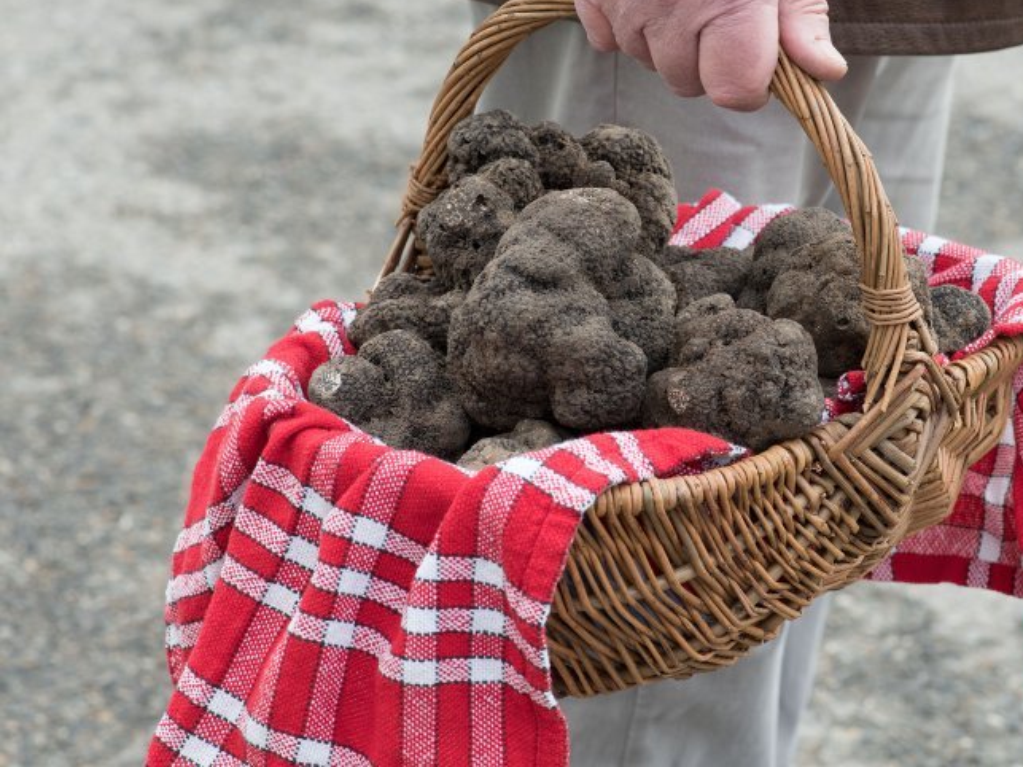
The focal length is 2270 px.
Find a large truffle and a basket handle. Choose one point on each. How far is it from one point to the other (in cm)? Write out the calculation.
Large truffle: at (564, 319), depth ≈ 102.9 cm
Basket handle: at (791, 91), depth ≈ 101.5 cm
Difference in the image plane ≈ 14.5 cm
Depth difference = 102.9 - 101.5 = 1.4 cm
Total distance = √(difference in the image plane² + depth difference²) = √(14.5² + 1.4²) = 14.6 cm
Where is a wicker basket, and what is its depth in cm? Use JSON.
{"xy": [777, 495], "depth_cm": 97.6}
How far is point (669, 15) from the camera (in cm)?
101.8
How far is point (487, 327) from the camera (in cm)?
102.4
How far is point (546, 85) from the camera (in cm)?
128.8
